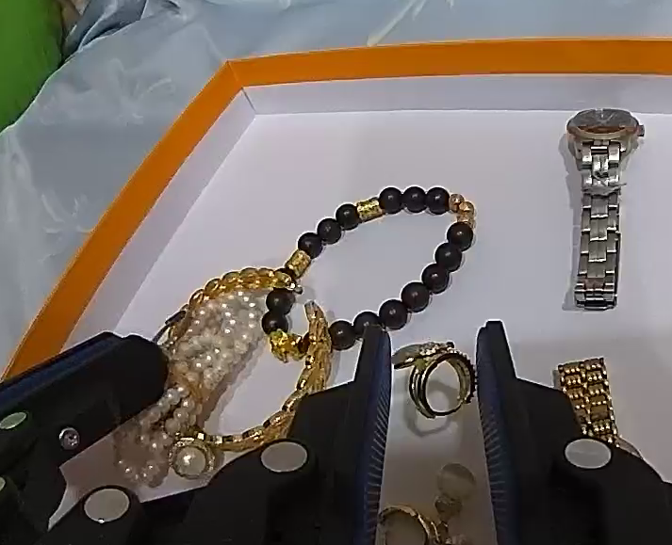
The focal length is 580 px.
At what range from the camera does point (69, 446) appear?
0.388 feet

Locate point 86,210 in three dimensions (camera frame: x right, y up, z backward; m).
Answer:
(-0.121, 0.026, -0.262)

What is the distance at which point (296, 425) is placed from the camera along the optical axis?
9.5 centimetres

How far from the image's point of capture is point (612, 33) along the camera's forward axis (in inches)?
7.18

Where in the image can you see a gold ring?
[435, 376]

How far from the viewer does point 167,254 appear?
224 mm

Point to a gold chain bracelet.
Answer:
(299, 389)

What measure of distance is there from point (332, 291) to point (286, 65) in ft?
0.343

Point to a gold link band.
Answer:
(586,389)

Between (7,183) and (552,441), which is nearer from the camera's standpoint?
(552,441)

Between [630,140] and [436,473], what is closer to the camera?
[436,473]

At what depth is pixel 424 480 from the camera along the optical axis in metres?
0.136

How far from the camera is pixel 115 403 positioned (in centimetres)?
13.4

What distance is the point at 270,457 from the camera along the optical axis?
0.277 ft

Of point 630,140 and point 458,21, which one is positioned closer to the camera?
point 630,140

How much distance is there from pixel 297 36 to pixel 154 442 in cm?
20.1

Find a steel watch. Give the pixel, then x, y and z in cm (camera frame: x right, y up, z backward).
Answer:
[596,210], at (7.4, 1.7, -15.4)

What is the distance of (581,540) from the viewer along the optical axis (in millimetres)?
66

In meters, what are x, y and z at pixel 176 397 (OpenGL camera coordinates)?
(-0.046, -0.036, -0.160)

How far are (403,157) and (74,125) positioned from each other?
0.215 metres

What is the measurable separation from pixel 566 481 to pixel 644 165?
127 mm
